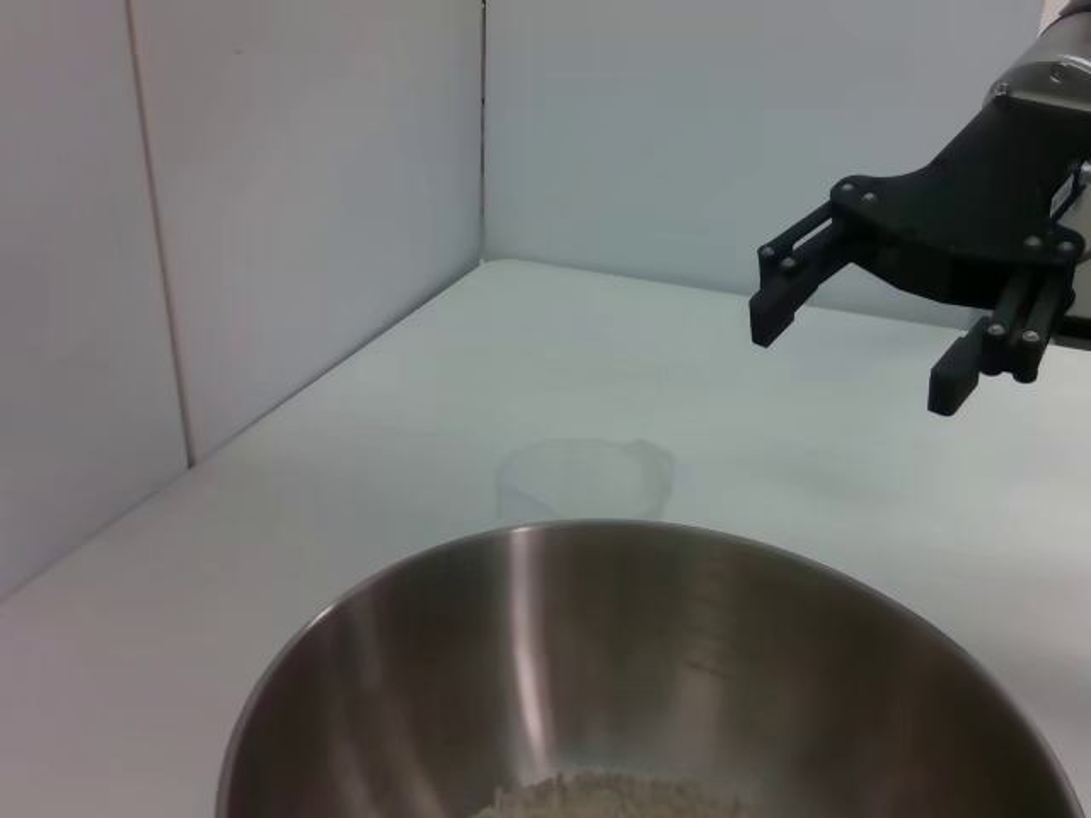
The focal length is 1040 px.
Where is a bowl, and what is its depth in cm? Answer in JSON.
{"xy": [505, 660], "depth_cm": 37.6}
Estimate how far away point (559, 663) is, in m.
0.382
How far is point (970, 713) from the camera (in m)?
0.319
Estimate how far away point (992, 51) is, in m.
0.699
